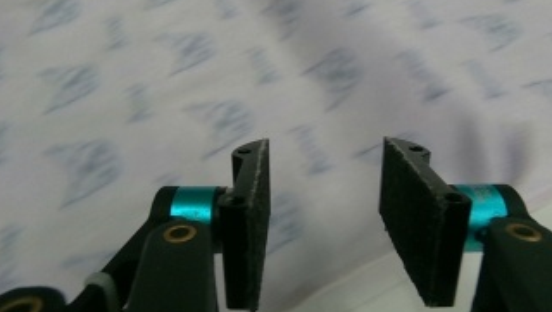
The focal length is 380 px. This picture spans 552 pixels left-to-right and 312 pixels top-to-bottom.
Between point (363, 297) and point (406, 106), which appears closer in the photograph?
point (363, 297)

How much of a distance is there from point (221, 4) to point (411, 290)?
179 millimetres

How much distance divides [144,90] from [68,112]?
3.6 centimetres

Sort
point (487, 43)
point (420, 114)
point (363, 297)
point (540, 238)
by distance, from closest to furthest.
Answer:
point (540, 238) → point (363, 297) → point (420, 114) → point (487, 43)

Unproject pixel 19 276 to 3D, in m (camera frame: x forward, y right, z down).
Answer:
(0.141, -0.095, 0.045)

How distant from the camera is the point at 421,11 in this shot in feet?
0.704

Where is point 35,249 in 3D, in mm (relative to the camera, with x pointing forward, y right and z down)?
(146, -92, 36)

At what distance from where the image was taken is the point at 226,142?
6.68 inches

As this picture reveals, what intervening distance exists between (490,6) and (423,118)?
10.0 cm

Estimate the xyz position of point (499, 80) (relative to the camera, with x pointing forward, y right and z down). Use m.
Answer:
(0.188, 0.115, -0.039)

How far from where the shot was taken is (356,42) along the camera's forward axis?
0.202m

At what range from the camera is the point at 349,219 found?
5.93 inches

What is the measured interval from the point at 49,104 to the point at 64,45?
40 mm

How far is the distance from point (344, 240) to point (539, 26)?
175 mm

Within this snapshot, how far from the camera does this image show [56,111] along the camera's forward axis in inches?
7.07

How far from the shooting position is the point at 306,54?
0.646 ft

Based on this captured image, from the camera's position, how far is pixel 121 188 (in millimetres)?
159

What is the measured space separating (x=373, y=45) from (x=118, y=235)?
6.09 inches

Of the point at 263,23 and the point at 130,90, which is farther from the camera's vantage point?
the point at 263,23

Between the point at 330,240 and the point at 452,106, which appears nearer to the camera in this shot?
the point at 330,240

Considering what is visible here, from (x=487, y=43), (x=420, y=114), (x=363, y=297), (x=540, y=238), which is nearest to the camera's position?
(x=540, y=238)

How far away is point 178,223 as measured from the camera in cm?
7.1

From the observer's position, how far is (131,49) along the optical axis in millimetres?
200
